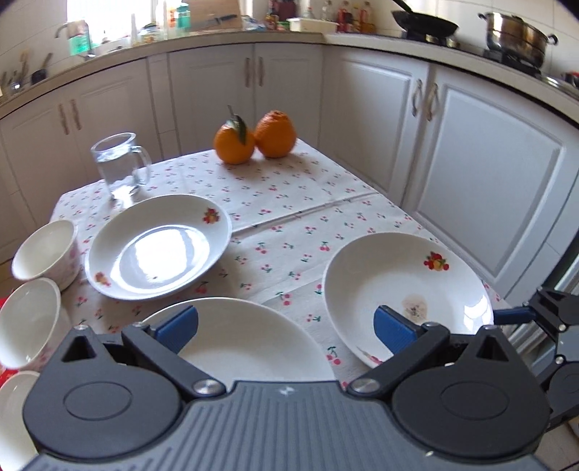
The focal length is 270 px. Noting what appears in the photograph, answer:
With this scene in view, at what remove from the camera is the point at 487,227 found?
72.8 cm

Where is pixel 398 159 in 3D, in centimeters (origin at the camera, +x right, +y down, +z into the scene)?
(45.1, -33.8, 98.8)

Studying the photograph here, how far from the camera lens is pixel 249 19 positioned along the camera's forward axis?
1167mm

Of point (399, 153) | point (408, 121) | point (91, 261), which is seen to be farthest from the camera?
point (399, 153)

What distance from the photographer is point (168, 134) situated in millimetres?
1043

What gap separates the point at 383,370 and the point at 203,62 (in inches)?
47.94

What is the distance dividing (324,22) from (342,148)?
0.697 metres

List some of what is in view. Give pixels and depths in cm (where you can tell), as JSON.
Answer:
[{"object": "glass mug", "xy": [119, 167]}, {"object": "stained plate", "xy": [398, 286], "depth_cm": 27.3}, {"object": "cherry-print tablecloth", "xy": [290, 217], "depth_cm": 36.7}]

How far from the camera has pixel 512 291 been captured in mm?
679

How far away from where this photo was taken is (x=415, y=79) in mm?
748

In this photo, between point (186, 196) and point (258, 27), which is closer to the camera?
point (186, 196)

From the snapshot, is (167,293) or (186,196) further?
(186,196)

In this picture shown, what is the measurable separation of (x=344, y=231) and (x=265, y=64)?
106.9cm

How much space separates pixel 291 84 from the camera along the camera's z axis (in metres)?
1.159

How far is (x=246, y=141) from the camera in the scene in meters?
0.453

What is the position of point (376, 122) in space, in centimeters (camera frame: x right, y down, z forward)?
(38.1, -51.3, 101.9)

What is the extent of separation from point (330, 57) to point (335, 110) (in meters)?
0.285

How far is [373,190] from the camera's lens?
438 mm
